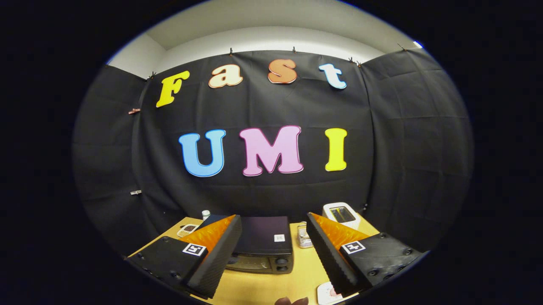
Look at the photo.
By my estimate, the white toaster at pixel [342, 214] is 50 centimeters from the camera.
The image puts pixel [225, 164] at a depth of 79 centimeters.
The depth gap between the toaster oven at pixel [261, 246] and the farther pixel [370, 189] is 56 centimeters.
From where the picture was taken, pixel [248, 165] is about 80 centimeters away.
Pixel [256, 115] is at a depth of 78 centimeters.
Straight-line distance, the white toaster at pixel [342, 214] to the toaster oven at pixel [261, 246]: 38 centimeters.
